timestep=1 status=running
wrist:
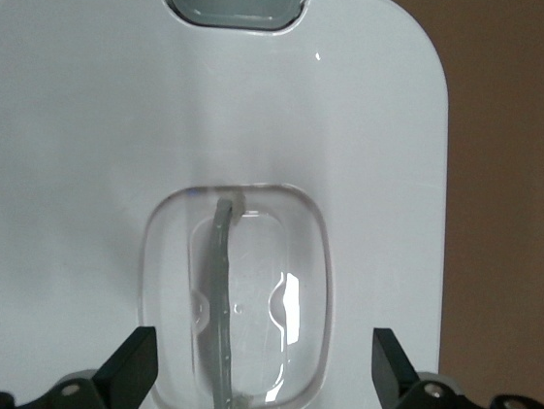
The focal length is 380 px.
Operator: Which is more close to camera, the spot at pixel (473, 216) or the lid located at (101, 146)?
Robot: lid located at (101, 146)
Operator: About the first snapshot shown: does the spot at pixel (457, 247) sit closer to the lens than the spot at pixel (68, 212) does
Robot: No
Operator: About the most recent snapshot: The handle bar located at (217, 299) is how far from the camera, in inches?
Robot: 7.8
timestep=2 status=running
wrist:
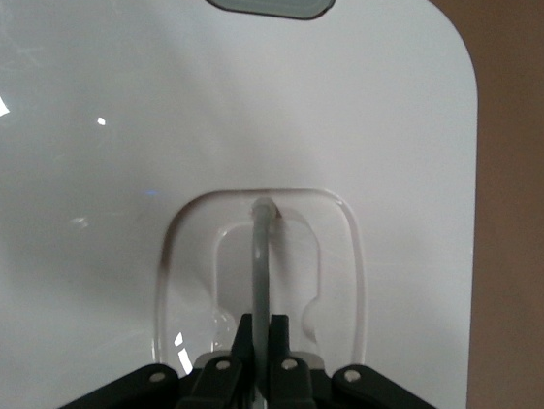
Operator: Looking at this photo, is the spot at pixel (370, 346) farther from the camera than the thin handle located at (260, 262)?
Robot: Yes
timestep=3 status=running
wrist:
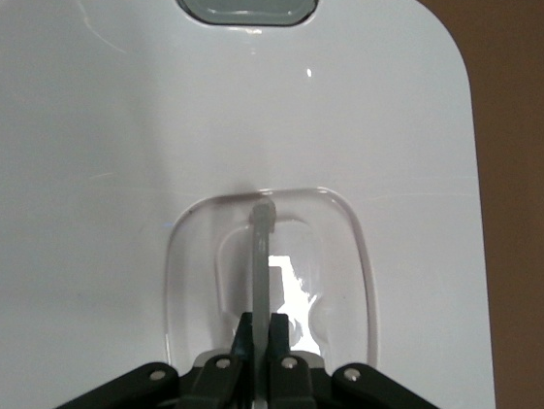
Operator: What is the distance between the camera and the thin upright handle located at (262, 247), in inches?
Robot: 6.1
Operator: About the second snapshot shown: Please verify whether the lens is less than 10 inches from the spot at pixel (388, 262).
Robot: Yes
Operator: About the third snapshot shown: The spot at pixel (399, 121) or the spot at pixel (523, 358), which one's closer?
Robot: spot at pixel (399, 121)
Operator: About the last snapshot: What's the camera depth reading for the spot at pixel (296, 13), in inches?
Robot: 6.4
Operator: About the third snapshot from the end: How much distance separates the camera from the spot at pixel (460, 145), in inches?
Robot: 14.5
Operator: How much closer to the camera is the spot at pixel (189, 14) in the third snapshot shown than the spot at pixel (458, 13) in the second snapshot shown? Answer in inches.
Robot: 11.6
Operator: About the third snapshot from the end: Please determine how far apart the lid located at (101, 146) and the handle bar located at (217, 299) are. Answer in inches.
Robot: 3.7
